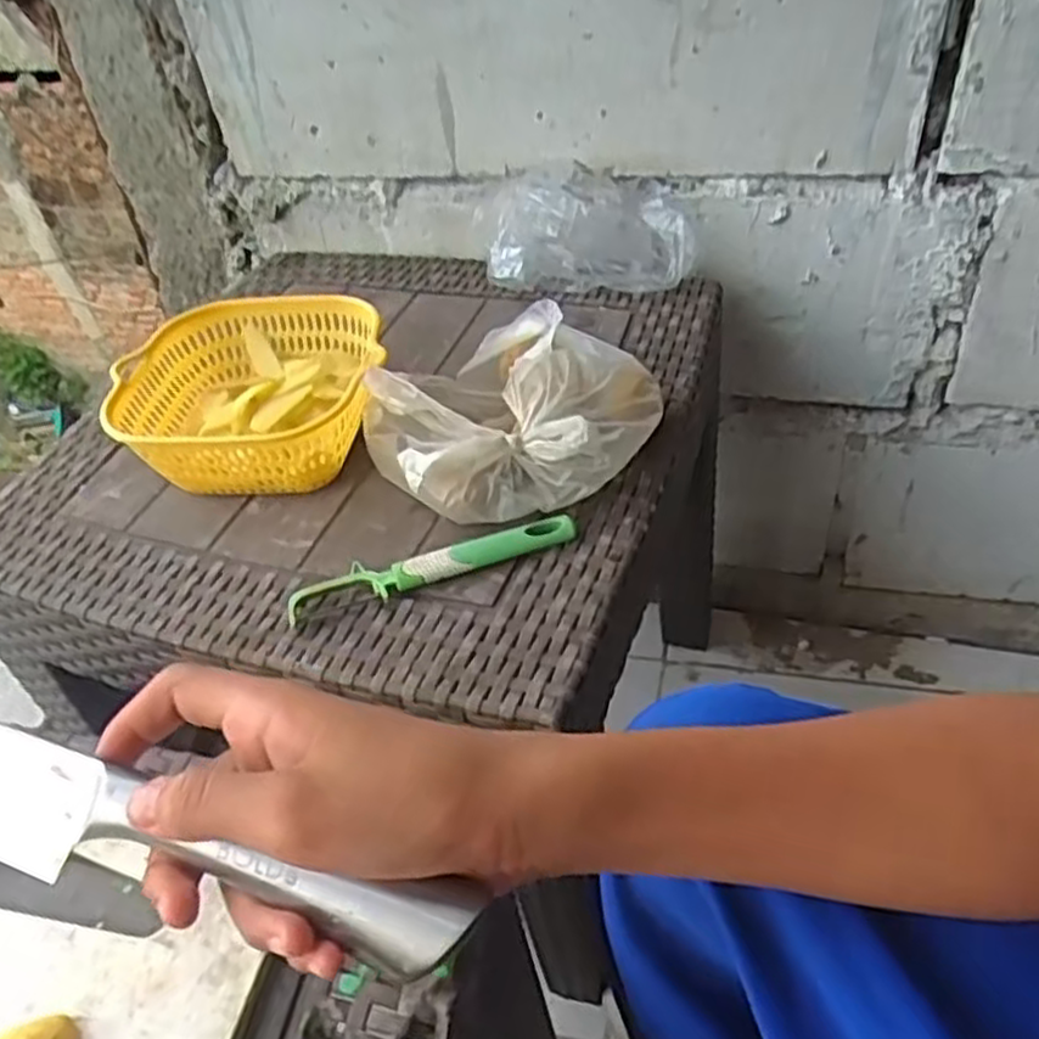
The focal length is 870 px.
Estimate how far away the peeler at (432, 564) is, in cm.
51.4
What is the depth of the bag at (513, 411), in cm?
55.9
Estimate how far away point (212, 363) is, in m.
0.570
